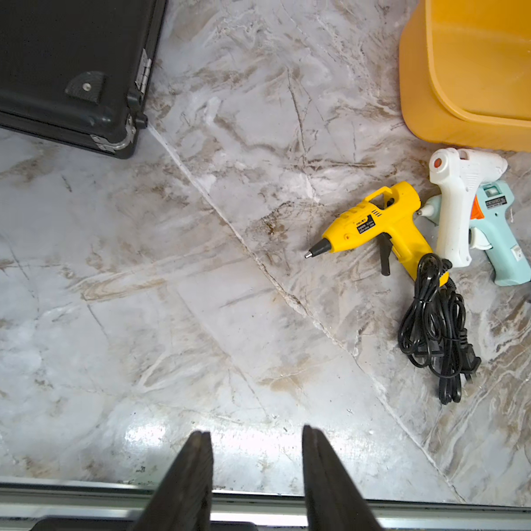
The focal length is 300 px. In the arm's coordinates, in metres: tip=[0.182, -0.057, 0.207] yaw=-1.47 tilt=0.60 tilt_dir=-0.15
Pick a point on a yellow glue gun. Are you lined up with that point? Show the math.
Yellow glue gun: pixel (368, 222)
Going straight down, the gripper lands at: (224, 355)
Gap right in the image ≈ 0.140 m
Gap up in the image ≈ 0.122 m
Image right, in the arm's axes = (cos(yaw), sin(yaw)) = (cos(-1.47), sin(-1.47)) = (0.101, -0.995)
Image up, in the arm's axes = (-sin(yaw), cos(yaw)) = (0.995, 0.101)
Move = gap right × image right + gap up × image up = 0.140 × (0.101, -0.995) + 0.122 × (0.995, 0.101) = (0.136, -0.127) m
Target = tip + move = (0.182, -0.057) + (0.136, -0.127) = (0.318, -0.184) m
Distance to move = √(0.136² + (-0.127)²) = 0.186 m
Lined up (within 0.02 m)? 0.186 ≥ 0.02, so no
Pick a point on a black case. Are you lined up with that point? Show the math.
Black case: pixel (41, 69)
Going straight down, the gripper lands at: (224, 355)
Gap right in the image ≈ -0.147 m
Gap up in the image ≈ 0.216 m
Image right, in the arm's axes = (cos(yaw), sin(yaw)) = (cos(-1.47), sin(-1.47)) = (0.101, -0.995)
Image up, in the arm's axes = (-sin(yaw), cos(yaw)) = (0.995, 0.101)
Move = gap right × image right + gap up × image up = -0.147 × (0.101, -0.995) + 0.216 × (0.995, 0.101) = (0.200, 0.168) m
Target = tip + move = (0.182, -0.057) + (0.200, 0.168) = (0.382, 0.111) m
Distance to move = √(0.200² + 0.168²) = 0.261 m
Lined up (within 0.02 m)? 0.261 ≥ 0.02, so no
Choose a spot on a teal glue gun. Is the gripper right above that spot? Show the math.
Teal glue gun: pixel (490, 236)
Going straight down, the gripper lands at: (224, 355)
Gap right in the image ≈ 0.286 m
Gap up in the image ≈ 0.115 m
Image right, in the arm's axes = (cos(yaw), sin(yaw)) = (cos(-1.47), sin(-1.47)) = (0.101, -0.995)
Image up, in the arm's axes = (-sin(yaw), cos(yaw)) = (0.995, 0.101)
Move = gap right × image right + gap up × image up = 0.286 × (0.101, -0.995) + 0.115 × (0.995, 0.101) = (0.143, -0.273) m
Target = tip + move = (0.182, -0.057) + (0.143, -0.273) = (0.325, -0.330) m
Distance to move = √(0.143² + (-0.273)²) = 0.308 m
Lined up (within 0.02 m)? 0.308 ≥ 0.02, so no
